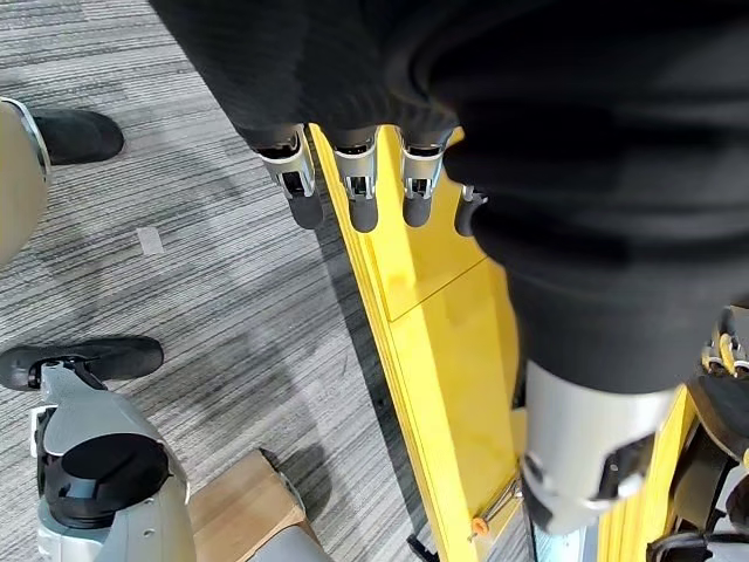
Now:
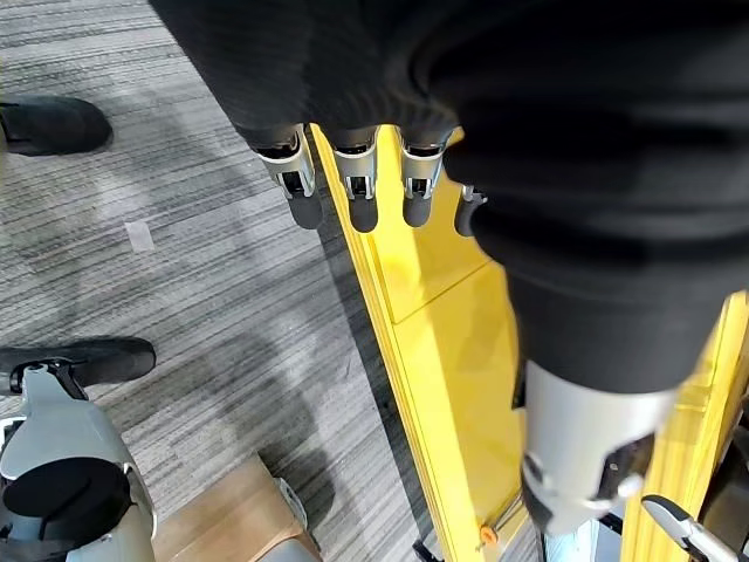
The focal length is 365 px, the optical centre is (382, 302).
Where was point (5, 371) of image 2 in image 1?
[23, 367]
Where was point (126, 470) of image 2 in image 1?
[160, 446]
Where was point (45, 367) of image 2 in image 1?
[61, 363]
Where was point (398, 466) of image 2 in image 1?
[392, 461]
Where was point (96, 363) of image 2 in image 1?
[108, 360]
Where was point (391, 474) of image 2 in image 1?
[385, 470]
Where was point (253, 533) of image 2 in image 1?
[257, 520]
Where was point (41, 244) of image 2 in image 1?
[58, 247]
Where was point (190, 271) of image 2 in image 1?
[196, 272]
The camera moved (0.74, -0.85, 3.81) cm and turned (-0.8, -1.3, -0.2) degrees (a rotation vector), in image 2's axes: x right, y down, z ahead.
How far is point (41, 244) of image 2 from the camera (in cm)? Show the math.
In image 1: (58, 247)
Lens distortion: small
With the camera's turn undone = (58, 247) rotated by (0.8, 1.3, 0.2) degrees = (72, 242)
Shift in x = 72 - 41 = 31 px
Pixels from centre = 72 - 382 = -310 px
Depth = (focal length * move right - pixels from centre * move ahead) / shift = (365 * 0.74 - (-310) * 3.81) / 31 = (270.1 - (-1181.1)) / 31 = 1451.2 / 31 = 46.8 cm
